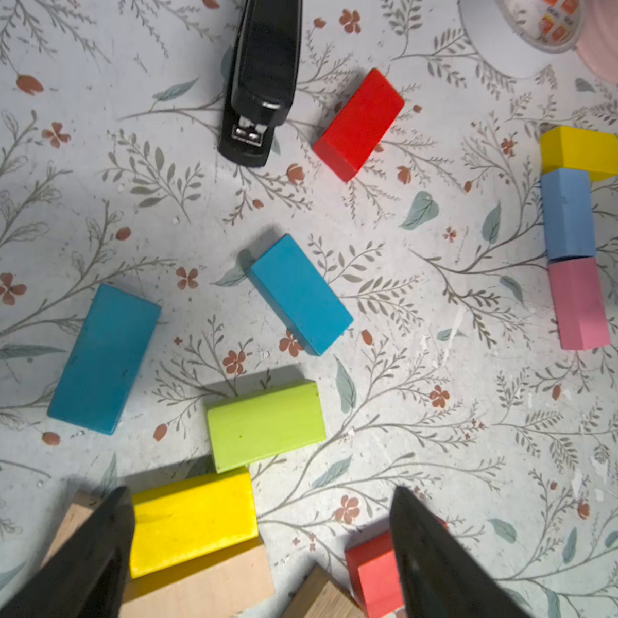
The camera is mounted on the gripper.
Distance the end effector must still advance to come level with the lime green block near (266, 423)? Approximately 7.1 centimetres
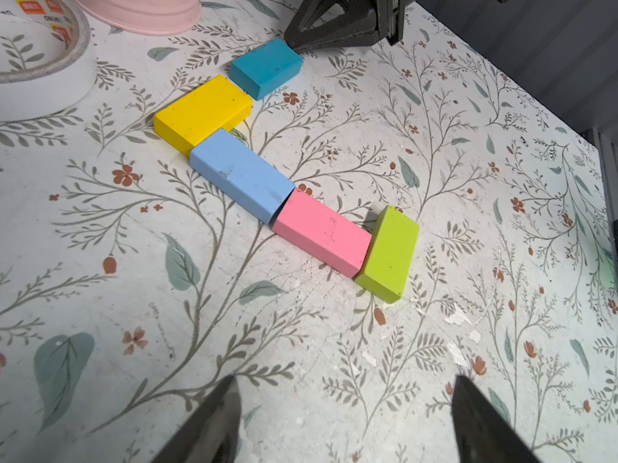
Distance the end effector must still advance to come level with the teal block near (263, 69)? Approximately 21.3 centimetres
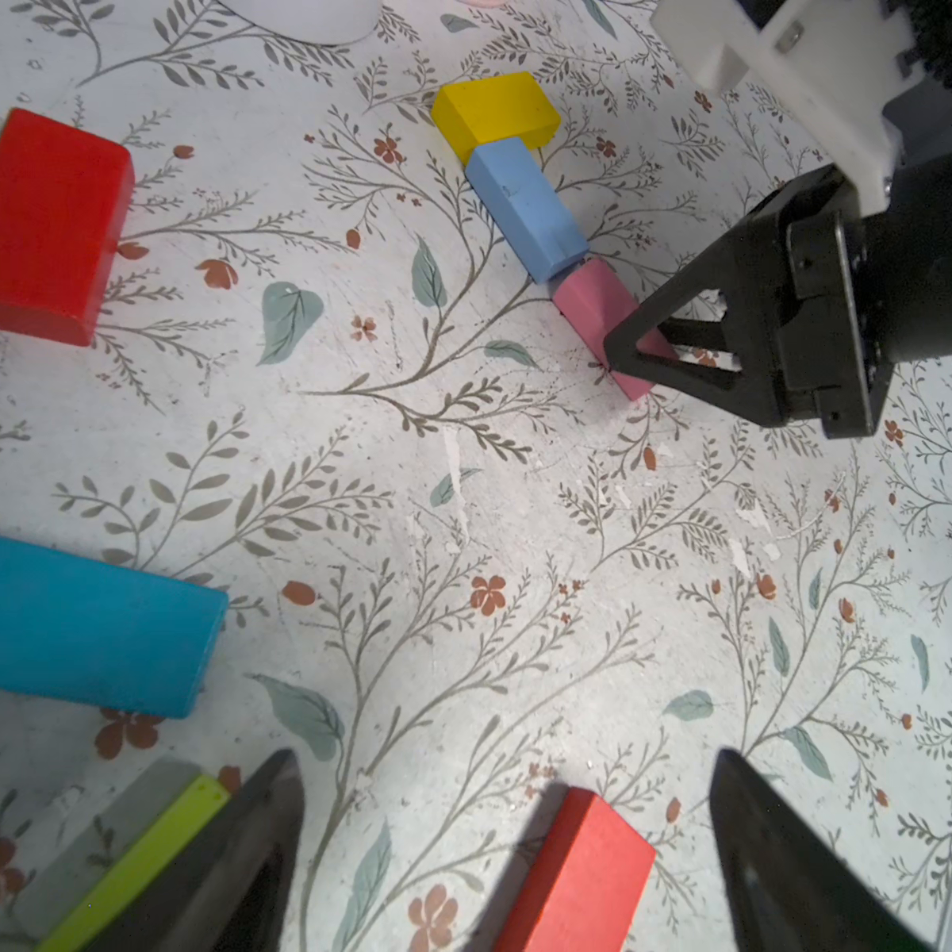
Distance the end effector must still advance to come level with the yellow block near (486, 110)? Approximately 23.0 centimetres
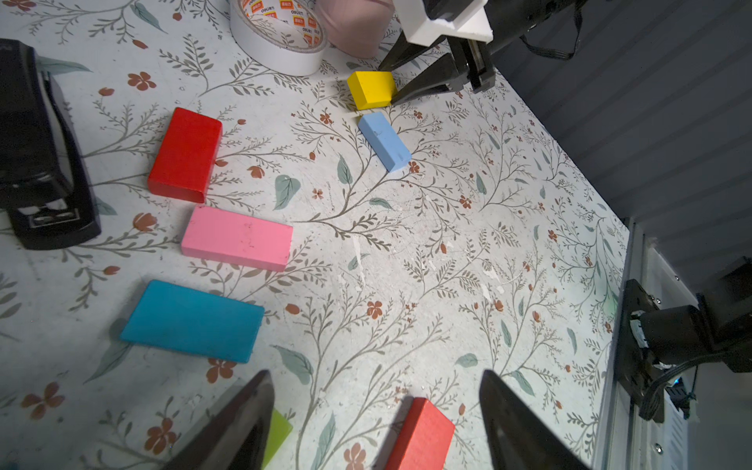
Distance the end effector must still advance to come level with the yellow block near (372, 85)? Approximately 24.3 centimetres
